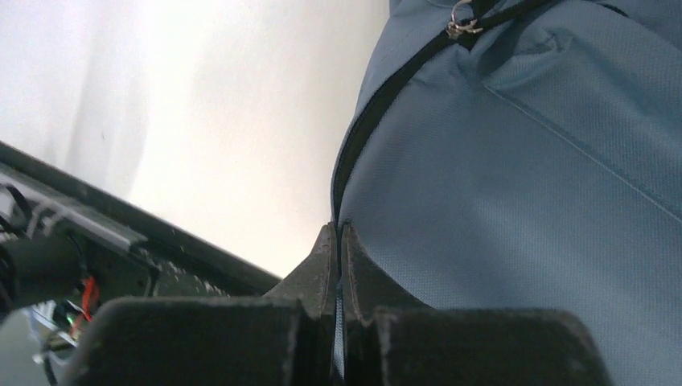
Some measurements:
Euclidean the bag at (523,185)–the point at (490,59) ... 0.079 m
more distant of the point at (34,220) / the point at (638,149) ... the point at (34,220)
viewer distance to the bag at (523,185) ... 0.211 m
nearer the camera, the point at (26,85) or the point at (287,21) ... the point at (287,21)
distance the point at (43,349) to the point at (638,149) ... 0.534 m
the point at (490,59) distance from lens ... 0.208 m
